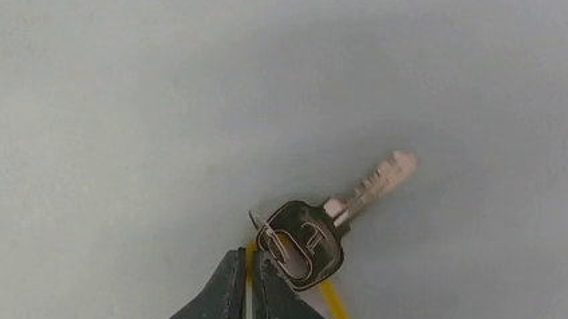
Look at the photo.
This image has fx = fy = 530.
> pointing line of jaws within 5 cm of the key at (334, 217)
Yes.
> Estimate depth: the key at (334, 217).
15.2 cm.
